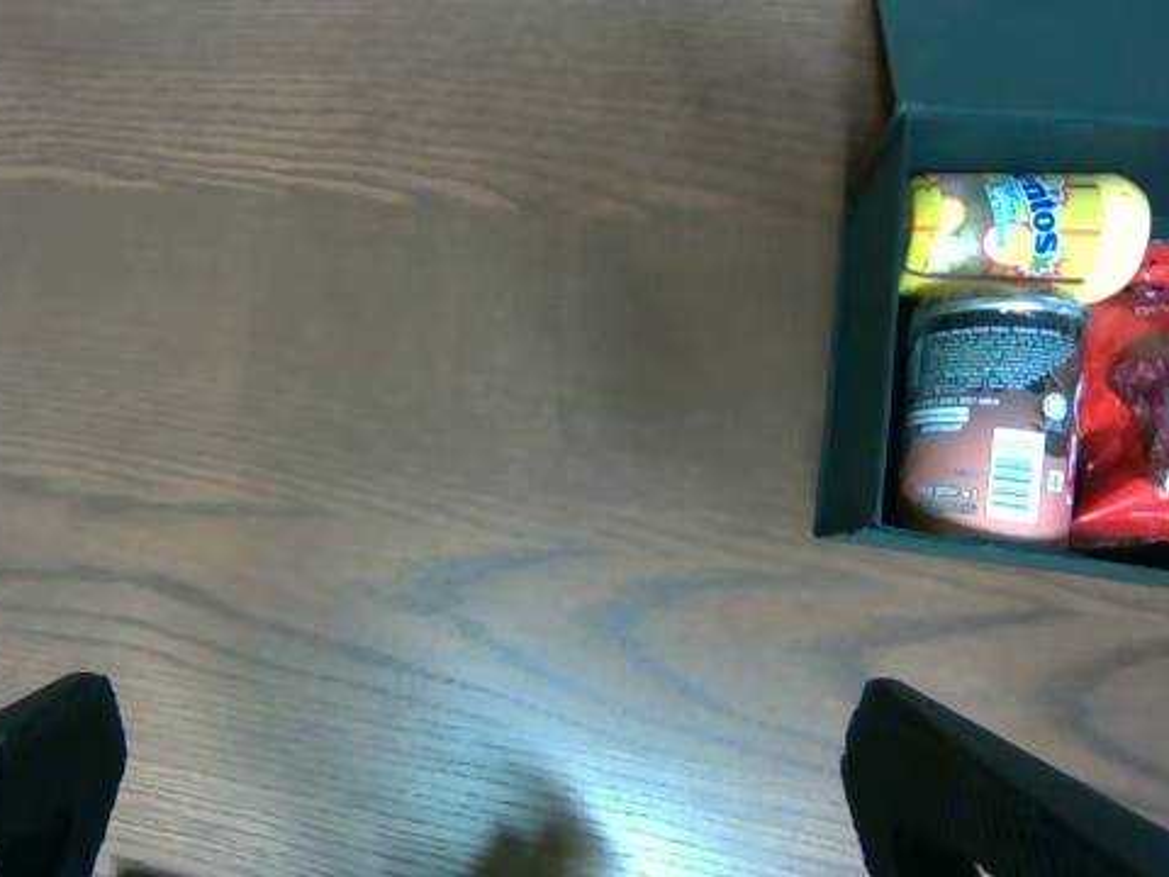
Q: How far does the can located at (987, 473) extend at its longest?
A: ~10.1 cm
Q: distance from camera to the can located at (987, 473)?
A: ~31.4 cm
